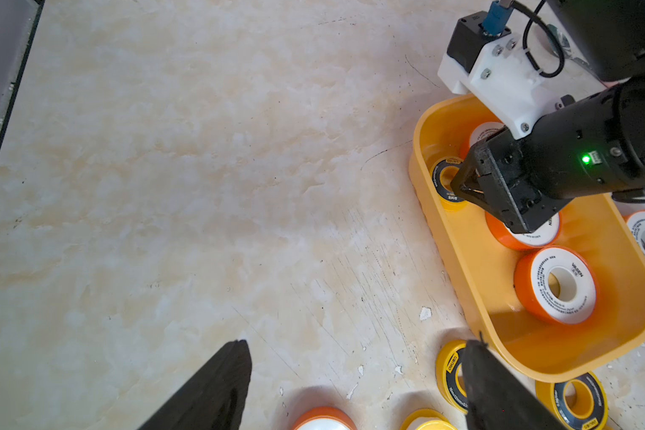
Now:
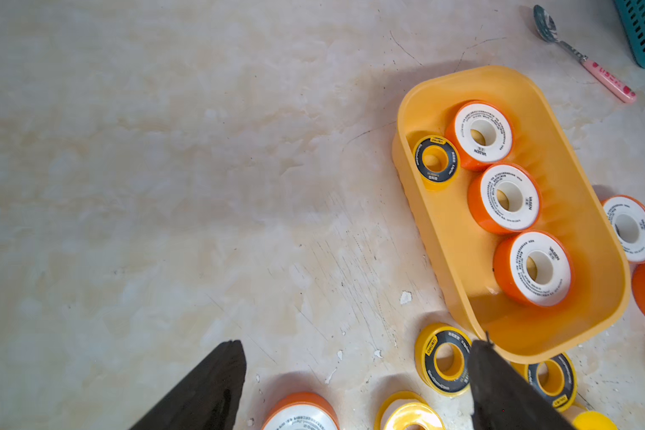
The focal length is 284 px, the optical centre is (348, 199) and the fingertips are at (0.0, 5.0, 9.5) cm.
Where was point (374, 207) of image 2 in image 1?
[392, 224]
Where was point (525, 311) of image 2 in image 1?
[549, 329]
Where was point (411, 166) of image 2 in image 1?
[428, 184]
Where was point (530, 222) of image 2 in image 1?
[550, 238]
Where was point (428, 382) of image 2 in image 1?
[450, 400]
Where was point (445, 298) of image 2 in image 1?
[465, 314]
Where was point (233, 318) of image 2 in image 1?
[258, 331]
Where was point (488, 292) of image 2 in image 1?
[509, 309]
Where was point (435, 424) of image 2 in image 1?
out of view
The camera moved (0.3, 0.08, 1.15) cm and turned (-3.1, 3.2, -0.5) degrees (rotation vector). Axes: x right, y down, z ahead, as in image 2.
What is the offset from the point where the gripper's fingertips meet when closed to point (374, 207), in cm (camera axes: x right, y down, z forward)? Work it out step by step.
Match in image 1: (392, 224)
Lens distortion: small
With the camera's turn undone = (392, 224) rotated by (3.1, -3.2, 0.5) degrees = (376, 209)
Parallax in x = 376 - 374 = 2 px, too small to triangulate
Depth ≈ 30.1 cm
Right of the camera = (x - centre x) · depth / focal length = (374 - 348) · 30.1 / 284 = 2.8 cm
Down from the camera = (y - centre y) · depth / focal length = (207 - 199) · 30.1 / 284 = 0.8 cm
From the fingertips = (right, down, depth) - fingertips = (2.8, 0.8, 30.1) - (0.0, 5.0, 9.5) = (2.8, -4.2, 20.6) cm
If I closed now, would that point be between the fingertips? no
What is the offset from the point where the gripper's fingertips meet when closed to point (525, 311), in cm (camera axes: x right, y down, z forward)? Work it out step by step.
Match in image 1: (549, 329)
Lens distortion: small
With the camera's turn undone = (549, 329) rotated by (3.1, -3.2, 0.5) degrees = (521, 308)
Parallax in x = 521 - 525 = -4 px, too small to triangulate
Depth ≈ 28.2 cm
Right of the camera ≈ 17.5 cm
Down from the camera ≈ 10.5 cm
From the fingertips = (right, down, depth) - fingertips = (17.5, 10.5, 28.2) - (0.0, 5.0, 9.5) = (17.5, 5.5, 18.7) cm
If I closed now, would that point be between the fingertips? no
